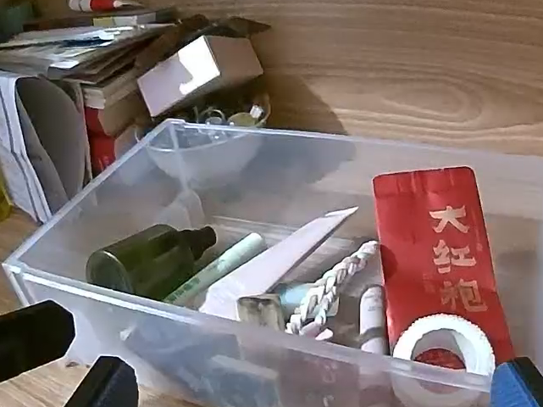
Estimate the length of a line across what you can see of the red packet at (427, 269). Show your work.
True span: about 5.4 cm
Edge pixels: (384, 274), (492, 262)
Span in the image = sqrt((492 - 384)^2 + (274 - 262)^2) = 109 px
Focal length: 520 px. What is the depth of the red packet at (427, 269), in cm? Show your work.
Distance = focal length * true span / span in the image = 520 * 5.4 / 109 = 25.8 cm
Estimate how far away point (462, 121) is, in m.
0.385
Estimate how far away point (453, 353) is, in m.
0.206
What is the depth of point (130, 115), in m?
0.401
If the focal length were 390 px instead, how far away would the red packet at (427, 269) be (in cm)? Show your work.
Distance = focal length * true span / span in the image = 390 * 5.4 / 109 = 19.3 cm
